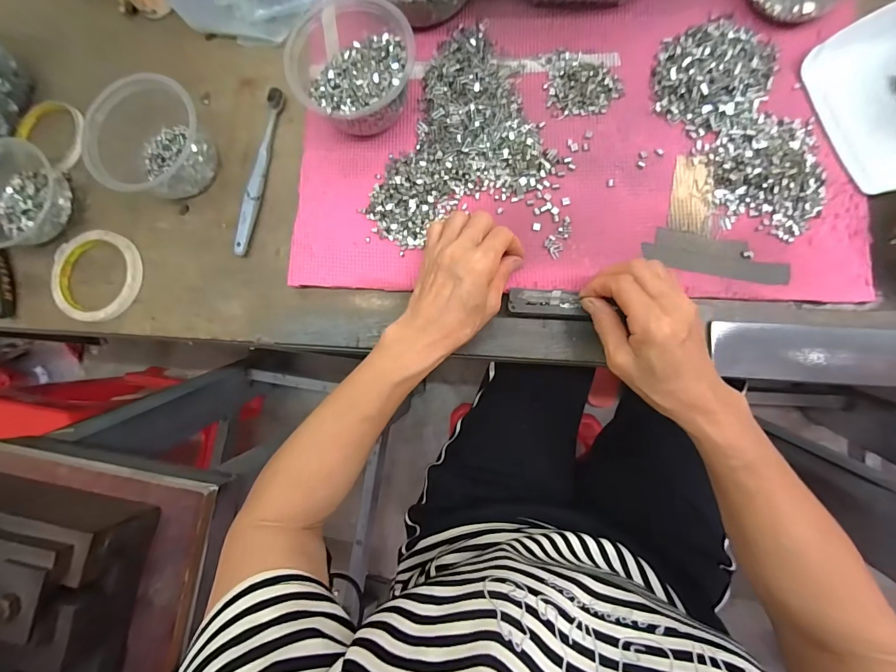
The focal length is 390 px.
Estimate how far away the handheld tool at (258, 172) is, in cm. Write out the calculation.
Edge pixels: (278, 88), (238, 257)
Real size across the line of sight ≈ 18.1 cm
Apparent size = √((278 - 238)² + (257 - 88)²) = 174 px
Distance = focal length · real size / apparent size = 390 · 18.1 / 174 = 40.6 cm
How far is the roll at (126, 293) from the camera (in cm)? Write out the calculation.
Edge pixels: (96, 229), (96, 322)
Real size across the line of sight ≈ 9.9 cm
Apparent size = 322 - 229 = 93 px
Distance = focal length · real size / apparent size = 390 · 9.9 / 93 = 41.5 cm
